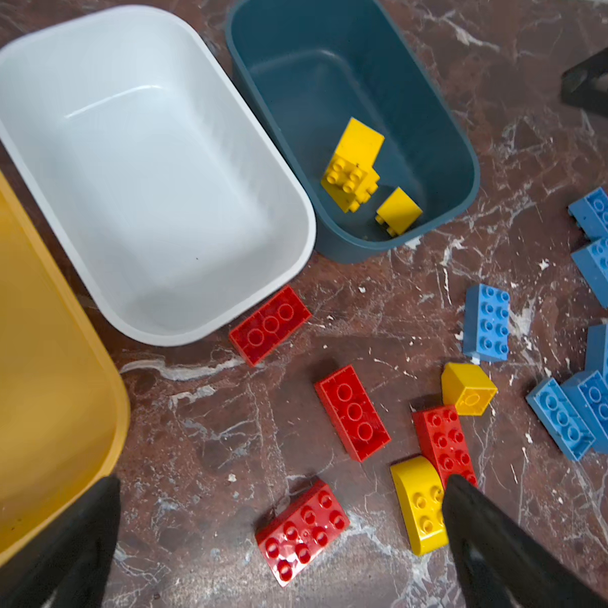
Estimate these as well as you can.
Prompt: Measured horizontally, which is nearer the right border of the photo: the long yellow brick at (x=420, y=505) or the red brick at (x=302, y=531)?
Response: the long yellow brick

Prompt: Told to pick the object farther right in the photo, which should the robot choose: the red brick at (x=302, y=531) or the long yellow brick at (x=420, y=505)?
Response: the long yellow brick

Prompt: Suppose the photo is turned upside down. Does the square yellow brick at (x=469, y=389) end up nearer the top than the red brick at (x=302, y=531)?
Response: no

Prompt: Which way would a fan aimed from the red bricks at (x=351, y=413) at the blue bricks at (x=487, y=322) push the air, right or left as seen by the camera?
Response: right

